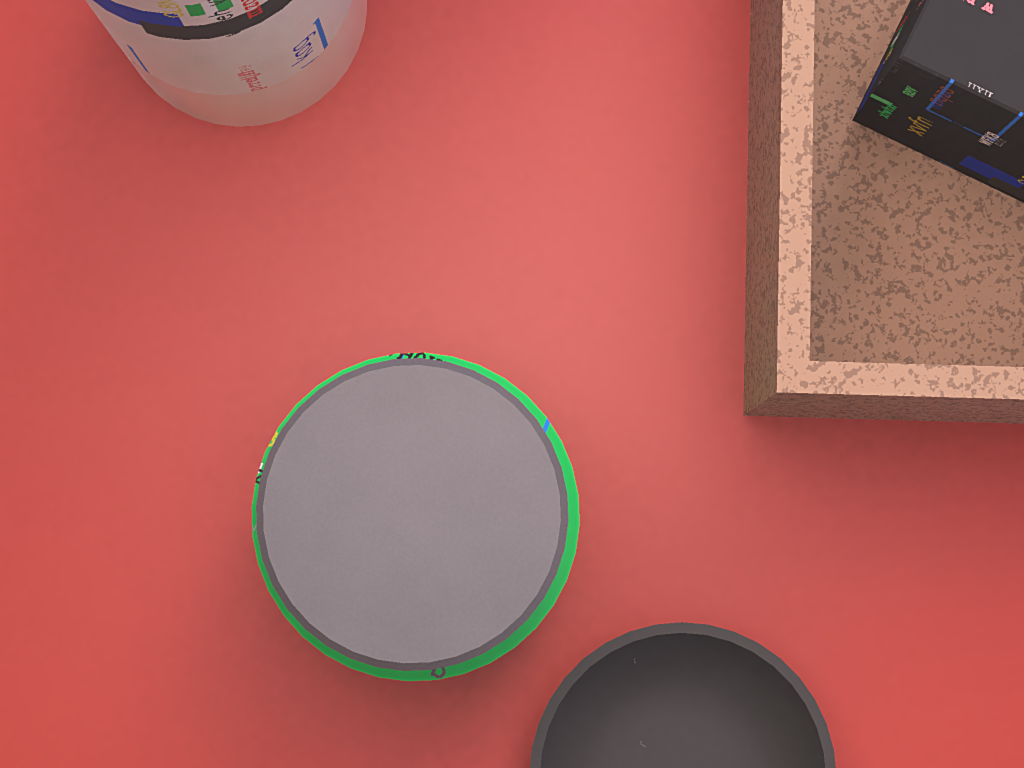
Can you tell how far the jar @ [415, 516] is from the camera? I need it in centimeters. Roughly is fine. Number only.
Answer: 50
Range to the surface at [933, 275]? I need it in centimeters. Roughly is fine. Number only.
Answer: 60
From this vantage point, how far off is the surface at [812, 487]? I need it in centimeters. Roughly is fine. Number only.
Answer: 60
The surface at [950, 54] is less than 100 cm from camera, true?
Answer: yep
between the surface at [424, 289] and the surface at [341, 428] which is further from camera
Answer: surface at [424, 289]
